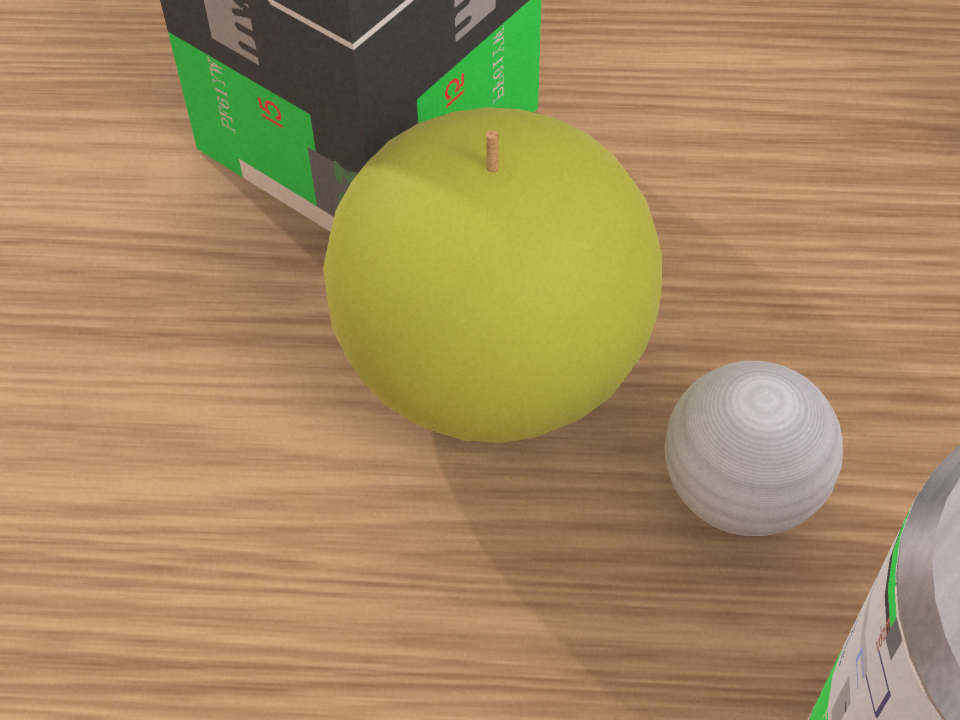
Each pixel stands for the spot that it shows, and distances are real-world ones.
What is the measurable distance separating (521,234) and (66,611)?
0.444 feet

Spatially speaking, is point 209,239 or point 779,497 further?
point 209,239

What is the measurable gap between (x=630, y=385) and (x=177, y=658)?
128 mm

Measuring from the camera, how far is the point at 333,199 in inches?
14.56

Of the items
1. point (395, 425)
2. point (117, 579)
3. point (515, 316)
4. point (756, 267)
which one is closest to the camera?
point (515, 316)

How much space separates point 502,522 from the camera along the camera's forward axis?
0.331 metres

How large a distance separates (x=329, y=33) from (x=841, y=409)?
154mm

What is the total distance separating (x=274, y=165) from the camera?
378 millimetres

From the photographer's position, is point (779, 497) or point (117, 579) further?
point (117, 579)

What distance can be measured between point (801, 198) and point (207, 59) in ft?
0.542

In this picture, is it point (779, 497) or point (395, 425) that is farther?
point (395, 425)

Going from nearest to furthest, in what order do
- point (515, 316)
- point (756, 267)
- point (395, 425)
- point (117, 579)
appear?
point (515, 316) < point (117, 579) < point (395, 425) < point (756, 267)

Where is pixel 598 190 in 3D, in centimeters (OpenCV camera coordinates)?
(2.6, -3.7, 30.2)

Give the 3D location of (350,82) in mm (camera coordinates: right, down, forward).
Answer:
(-30, -65, 326)

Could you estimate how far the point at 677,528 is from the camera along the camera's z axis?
33.0 cm

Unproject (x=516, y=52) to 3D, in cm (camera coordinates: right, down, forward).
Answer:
(1.0, -8.4, 38.1)

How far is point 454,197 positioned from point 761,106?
150mm

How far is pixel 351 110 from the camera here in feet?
1.097

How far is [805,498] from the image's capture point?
0.304 metres

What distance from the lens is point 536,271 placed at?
29.1 cm

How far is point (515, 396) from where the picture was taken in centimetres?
30.1

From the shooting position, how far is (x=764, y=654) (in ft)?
1.021

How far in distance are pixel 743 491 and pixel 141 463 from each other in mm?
145
